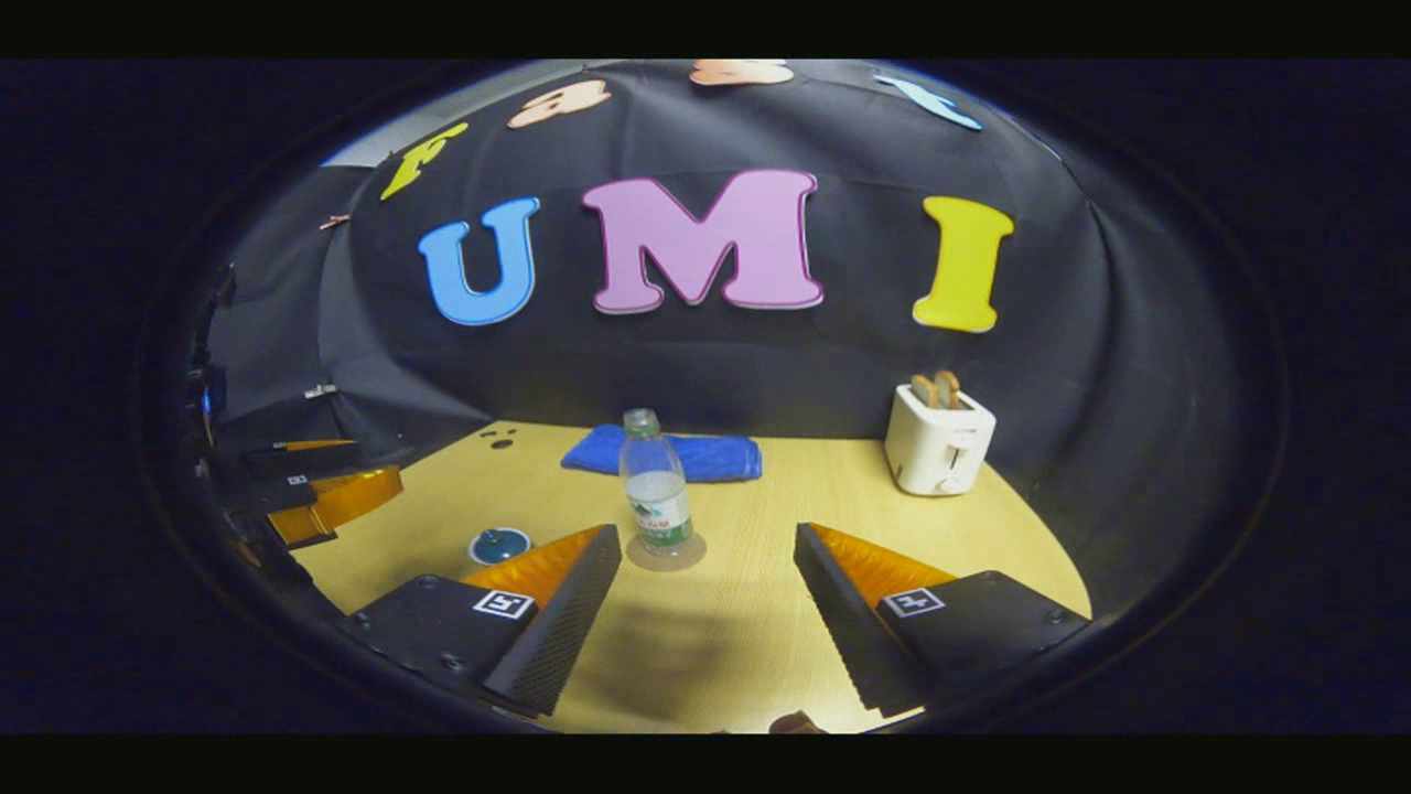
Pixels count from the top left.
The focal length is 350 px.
Considering the gripper fingers open to 0.03 m, is the bottle too wide to fit between them?

Yes.

The spot occupied by the bottle at x=648, y=464 is where the round coaster at x=688, y=555 needs to end up; what move in the camera's left/right, up/down and forward/back directions gets it there?

Left: 0.033 m, then up: 0.145 m, then back: 0.068 m.

